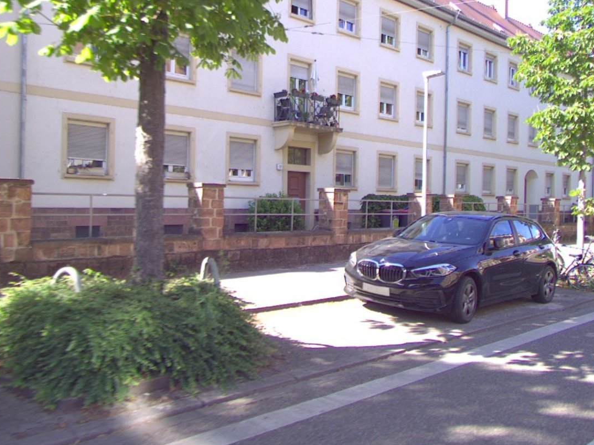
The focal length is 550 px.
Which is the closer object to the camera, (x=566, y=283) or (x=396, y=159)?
(x=566, y=283)

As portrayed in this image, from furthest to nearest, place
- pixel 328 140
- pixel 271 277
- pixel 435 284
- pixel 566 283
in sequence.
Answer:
pixel 328 140, pixel 566 283, pixel 271 277, pixel 435 284

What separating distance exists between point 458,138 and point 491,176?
4.02 metres

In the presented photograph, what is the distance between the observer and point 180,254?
387 inches

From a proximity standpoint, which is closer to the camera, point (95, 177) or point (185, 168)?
point (95, 177)

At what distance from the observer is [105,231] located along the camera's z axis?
15.1 meters

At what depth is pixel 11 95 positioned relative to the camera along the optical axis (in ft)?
43.2

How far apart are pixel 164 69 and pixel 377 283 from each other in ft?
13.3

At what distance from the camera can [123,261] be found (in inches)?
356

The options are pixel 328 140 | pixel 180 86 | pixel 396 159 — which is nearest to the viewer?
pixel 180 86

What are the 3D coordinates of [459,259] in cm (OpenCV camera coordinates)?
(215, 46, 747)

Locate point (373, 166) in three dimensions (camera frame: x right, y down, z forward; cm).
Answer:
(317, -229, 2324)

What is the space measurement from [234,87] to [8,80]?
23.3ft

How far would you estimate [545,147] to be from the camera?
1290 cm

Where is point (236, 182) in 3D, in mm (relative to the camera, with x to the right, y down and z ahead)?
(-2034, -1305, 18162)

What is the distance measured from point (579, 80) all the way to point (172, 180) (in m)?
11.0

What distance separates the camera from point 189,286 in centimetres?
849

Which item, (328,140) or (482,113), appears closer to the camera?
(328,140)

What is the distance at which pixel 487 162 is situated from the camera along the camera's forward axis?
2994 cm

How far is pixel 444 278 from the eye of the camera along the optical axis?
727 cm

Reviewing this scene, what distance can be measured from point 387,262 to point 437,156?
792 inches

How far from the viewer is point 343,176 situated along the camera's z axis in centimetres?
2225

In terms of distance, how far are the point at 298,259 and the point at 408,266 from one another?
476 centimetres
